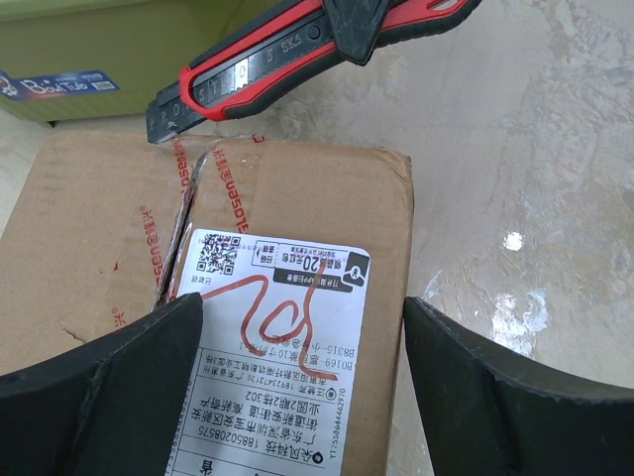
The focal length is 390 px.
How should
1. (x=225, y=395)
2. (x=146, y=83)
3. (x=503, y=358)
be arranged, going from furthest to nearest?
(x=146, y=83) > (x=225, y=395) > (x=503, y=358)

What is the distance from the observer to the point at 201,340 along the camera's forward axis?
0.14 m

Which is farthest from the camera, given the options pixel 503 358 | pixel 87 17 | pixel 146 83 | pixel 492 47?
pixel 492 47

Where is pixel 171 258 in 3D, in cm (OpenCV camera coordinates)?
(-6.2, 0.7, 15.6)

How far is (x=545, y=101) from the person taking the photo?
1.180ft

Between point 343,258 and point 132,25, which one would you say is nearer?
point 343,258

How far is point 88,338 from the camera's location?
0.15 m

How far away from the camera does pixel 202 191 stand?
16.4 cm

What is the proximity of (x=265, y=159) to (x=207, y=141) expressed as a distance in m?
0.03

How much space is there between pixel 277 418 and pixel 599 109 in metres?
0.39

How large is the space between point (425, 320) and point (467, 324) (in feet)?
0.70

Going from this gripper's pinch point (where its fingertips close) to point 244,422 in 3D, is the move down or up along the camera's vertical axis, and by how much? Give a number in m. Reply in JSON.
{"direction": "down", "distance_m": 0.038}

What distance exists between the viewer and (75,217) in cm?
16.8

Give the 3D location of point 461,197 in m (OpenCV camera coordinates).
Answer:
(0.122, -0.039, 0.343)

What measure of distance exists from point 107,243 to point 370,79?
12.58 inches

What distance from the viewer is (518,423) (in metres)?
0.06

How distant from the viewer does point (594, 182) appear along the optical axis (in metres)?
0.33

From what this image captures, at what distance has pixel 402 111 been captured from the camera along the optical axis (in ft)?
1.24

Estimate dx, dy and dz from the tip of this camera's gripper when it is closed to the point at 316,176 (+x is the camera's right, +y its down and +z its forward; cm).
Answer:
(0.5, -5.1, 1.1)

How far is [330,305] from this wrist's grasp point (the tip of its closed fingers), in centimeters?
1.3

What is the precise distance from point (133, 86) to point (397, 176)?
0.31 m

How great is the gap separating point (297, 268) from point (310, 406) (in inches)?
1.93

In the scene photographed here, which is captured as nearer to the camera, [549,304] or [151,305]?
[151,305]

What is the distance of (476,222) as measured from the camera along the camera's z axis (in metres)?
0.33

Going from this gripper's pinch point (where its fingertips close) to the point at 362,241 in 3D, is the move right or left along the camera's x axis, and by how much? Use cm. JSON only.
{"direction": "right", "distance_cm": 2.3}

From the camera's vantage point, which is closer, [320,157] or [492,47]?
[320,157]

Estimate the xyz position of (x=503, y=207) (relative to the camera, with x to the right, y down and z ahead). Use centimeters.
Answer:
(15.7, -2.9, 33.4)
